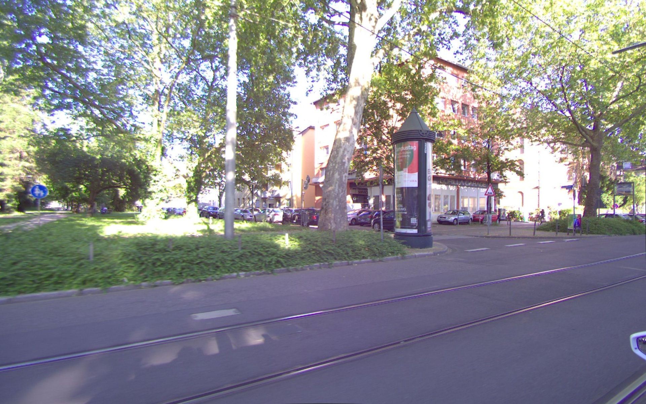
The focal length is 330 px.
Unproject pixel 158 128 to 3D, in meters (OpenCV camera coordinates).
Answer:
(-13.95, -6.14, 27.72)

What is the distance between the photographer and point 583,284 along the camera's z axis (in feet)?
21.8

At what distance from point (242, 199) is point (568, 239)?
197ft

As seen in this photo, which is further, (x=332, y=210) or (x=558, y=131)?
(x=558, y=131)

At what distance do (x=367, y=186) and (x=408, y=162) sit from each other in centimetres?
2600

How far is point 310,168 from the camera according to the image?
5425 cm

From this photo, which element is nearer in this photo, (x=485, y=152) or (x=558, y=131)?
(x=558, y=131)

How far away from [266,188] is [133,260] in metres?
52.6

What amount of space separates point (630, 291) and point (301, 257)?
6985 mm

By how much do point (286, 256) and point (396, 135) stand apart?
6.88 meters

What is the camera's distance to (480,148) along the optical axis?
31299 millimetres

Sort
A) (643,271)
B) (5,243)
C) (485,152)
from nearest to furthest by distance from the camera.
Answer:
(5,243), (643,271), (485,152)

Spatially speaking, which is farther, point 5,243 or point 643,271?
point 643,271

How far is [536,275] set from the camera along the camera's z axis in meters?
7.49

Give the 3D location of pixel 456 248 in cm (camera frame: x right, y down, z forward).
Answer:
(496, 162, 1255)

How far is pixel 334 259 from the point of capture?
9.48m

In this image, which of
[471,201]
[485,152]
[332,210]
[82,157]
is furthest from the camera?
[471,201]

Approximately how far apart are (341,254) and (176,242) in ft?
14.7

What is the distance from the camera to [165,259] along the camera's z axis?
741cm

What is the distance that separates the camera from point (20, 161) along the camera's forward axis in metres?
36.4

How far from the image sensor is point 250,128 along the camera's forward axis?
2660cm

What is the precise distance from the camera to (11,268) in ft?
19.9

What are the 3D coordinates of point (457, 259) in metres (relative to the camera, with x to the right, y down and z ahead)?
(4.00, 1.60, 10.08)
